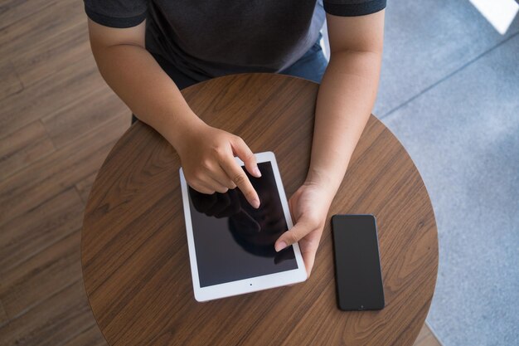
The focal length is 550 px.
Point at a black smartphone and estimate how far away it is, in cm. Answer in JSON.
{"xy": [357, 263], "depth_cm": 89.8}
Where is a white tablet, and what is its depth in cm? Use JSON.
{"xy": [240, 236], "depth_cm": 89.1}
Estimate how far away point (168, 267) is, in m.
0.89
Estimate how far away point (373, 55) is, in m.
0.98
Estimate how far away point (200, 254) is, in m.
0.88
